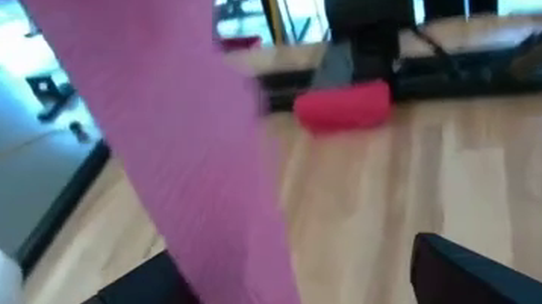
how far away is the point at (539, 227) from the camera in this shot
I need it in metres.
around 0.424 m
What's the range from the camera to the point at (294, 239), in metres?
around 0.492 m
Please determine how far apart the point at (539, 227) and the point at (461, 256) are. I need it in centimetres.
around 39.3 cm
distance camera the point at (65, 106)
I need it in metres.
around 3.099 m
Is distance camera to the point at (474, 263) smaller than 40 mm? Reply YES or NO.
NO
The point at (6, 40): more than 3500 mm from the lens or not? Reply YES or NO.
YES
